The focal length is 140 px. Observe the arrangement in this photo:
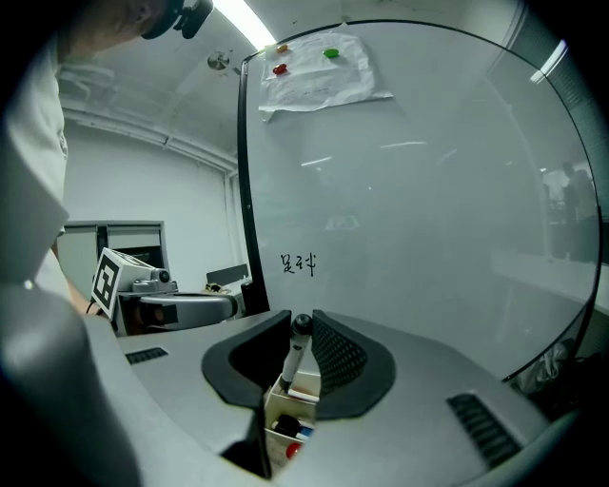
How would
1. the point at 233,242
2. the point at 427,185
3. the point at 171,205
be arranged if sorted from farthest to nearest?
the point at 233,242, the point at 171,205, the point at 427,185

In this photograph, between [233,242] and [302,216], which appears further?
[233,242]

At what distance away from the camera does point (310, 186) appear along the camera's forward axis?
17.5 cm

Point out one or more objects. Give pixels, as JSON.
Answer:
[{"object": "black marker", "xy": [288, 360]}, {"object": "glass board", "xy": [429, 238]}, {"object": "white holder box", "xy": [306, 388]}]

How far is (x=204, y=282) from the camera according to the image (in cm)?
184.8

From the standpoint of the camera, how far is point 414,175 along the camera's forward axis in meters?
0.134

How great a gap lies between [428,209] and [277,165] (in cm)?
20.1

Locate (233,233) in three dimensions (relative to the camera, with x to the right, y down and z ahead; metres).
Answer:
(-1.309, -0.138, 2.513)

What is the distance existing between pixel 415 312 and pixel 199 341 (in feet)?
0.686

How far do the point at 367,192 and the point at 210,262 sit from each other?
8.074 feet

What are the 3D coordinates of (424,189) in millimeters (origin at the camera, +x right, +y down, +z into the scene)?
(139, -59, 131)

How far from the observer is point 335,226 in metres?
0.168

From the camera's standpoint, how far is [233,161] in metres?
2.243

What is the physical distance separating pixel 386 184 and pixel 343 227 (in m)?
0.073

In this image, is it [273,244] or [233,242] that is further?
[233,242]

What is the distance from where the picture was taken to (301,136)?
0.175m

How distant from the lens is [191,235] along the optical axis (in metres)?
1.811

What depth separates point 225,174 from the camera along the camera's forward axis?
2.473 meters
